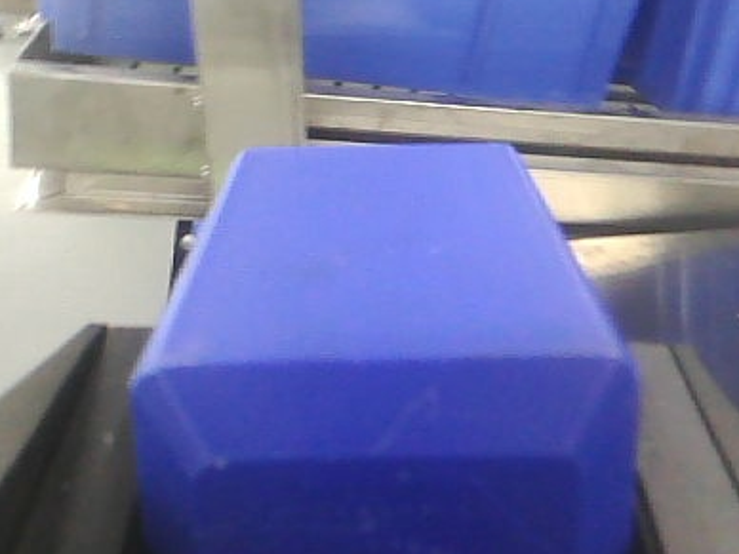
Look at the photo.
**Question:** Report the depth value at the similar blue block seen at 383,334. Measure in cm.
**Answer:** 8.0 centimeters.

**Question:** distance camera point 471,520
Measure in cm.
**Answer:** Roughly 7.7 centimeters from the viewpoint.

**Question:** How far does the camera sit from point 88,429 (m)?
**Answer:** Approximately 0.095 meters.

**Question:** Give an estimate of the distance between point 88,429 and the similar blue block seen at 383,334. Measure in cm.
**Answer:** Around 3.4 centimeters.

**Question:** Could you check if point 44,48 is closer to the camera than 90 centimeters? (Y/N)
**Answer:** Y

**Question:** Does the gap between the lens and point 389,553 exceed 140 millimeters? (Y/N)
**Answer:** N

